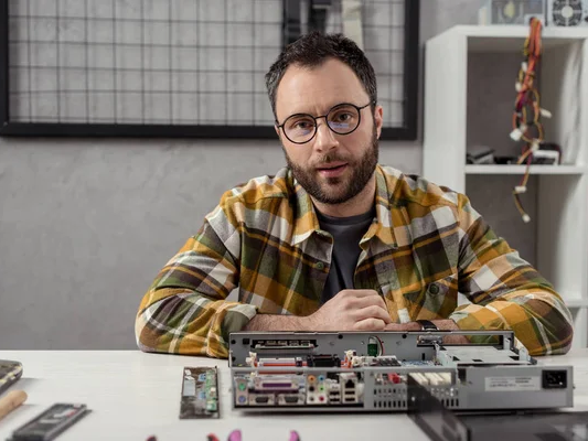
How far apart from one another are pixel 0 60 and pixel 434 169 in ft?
5.05

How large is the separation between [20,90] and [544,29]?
1779 mm

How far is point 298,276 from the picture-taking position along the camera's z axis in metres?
1.76

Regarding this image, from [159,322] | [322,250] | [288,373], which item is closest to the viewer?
[288,373]

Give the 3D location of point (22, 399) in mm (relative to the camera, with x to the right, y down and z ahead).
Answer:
(-388, 256, 1064)

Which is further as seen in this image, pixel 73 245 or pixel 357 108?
pixel 73 245

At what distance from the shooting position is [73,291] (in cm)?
267

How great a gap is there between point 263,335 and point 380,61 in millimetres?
1755

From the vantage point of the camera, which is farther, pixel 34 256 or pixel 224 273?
pixel 34 256

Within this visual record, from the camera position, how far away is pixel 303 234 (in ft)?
5.74

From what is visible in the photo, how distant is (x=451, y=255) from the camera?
5.84ft

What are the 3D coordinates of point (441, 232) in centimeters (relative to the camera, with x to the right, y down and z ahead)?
(35, 3, 179)

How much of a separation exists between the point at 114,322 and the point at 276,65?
131 cm

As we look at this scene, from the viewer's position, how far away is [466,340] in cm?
118

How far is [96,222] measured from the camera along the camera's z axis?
2660 millimetres

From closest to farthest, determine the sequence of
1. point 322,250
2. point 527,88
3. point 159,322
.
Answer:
point 159,322
point 322,250
point 527,88

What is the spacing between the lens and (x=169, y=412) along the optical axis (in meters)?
1.03

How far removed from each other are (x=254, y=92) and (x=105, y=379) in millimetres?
1622

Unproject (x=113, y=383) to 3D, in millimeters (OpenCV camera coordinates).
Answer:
(-291, 262, 1198)

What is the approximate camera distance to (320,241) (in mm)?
1757

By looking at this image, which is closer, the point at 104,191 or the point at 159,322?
the point at 159,322

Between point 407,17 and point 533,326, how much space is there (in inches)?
60.2

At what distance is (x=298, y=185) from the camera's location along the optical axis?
1.83 meters
